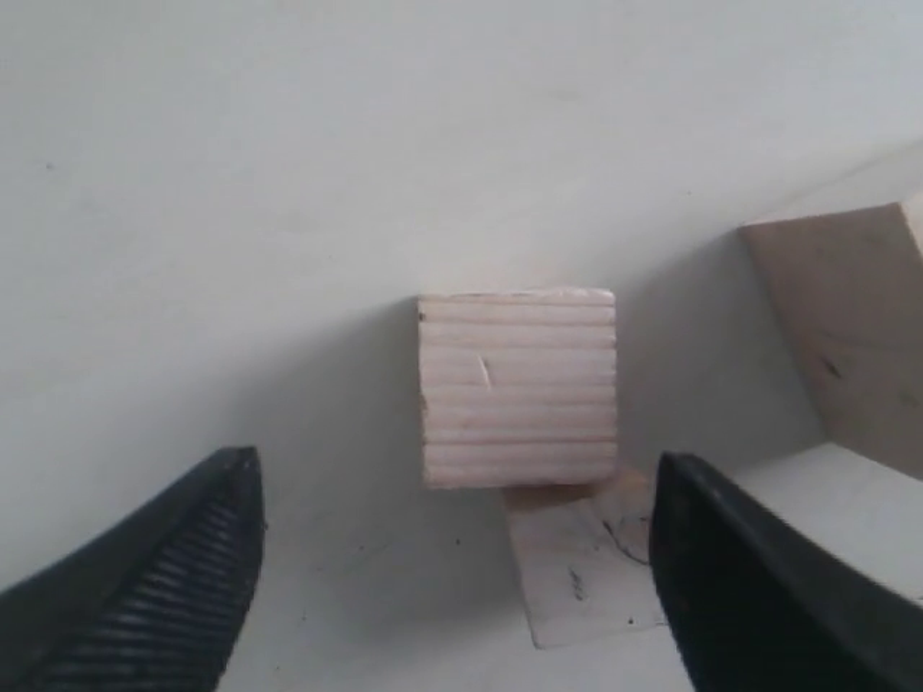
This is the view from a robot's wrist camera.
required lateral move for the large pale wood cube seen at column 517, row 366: right
